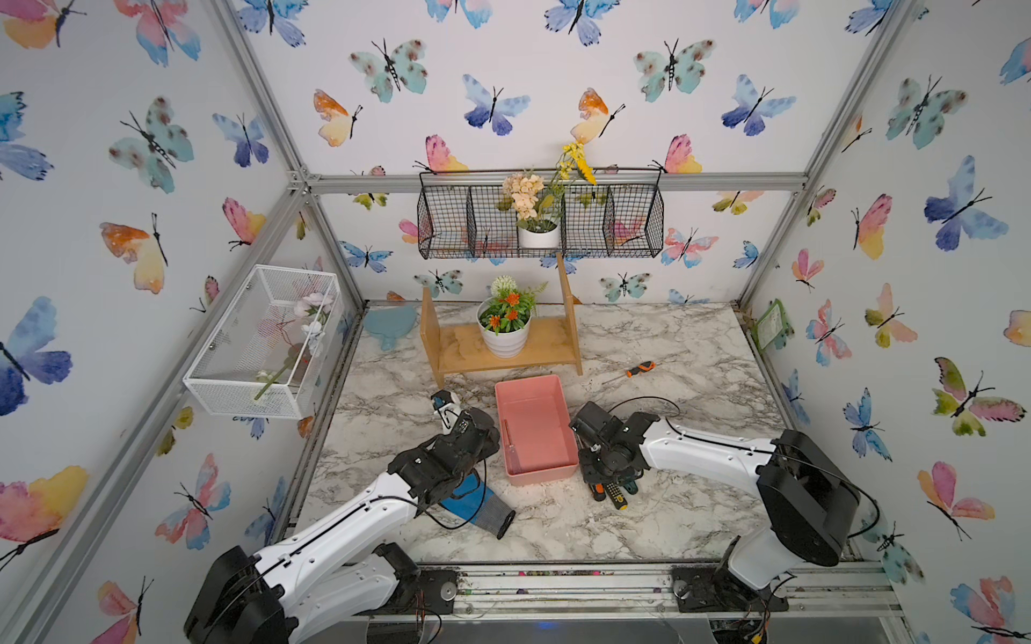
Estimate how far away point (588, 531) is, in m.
0.826
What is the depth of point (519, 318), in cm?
90.8
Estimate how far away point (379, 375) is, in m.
1.069
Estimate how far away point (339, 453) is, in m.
0.934
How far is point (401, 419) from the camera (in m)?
0.986
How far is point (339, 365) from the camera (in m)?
1.152
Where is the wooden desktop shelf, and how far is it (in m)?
(455, 347), 1.035 m
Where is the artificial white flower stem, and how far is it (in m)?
(312, 344), 0.710 m
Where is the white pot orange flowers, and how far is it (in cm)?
(505, 316), 90.0 cm
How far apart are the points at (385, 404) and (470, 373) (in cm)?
22.5
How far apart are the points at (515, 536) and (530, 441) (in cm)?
20.5
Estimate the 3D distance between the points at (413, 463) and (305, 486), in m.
0.488
